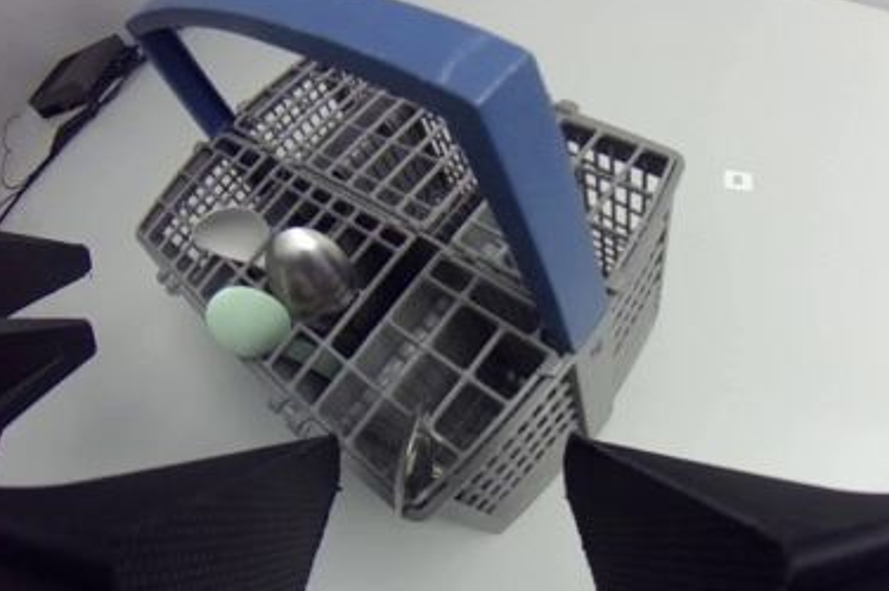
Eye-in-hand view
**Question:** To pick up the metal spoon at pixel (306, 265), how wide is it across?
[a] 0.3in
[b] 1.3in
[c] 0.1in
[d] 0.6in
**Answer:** [b] 1.3in

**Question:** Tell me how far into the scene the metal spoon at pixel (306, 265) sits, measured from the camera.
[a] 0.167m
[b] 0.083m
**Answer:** [a] 0.167m

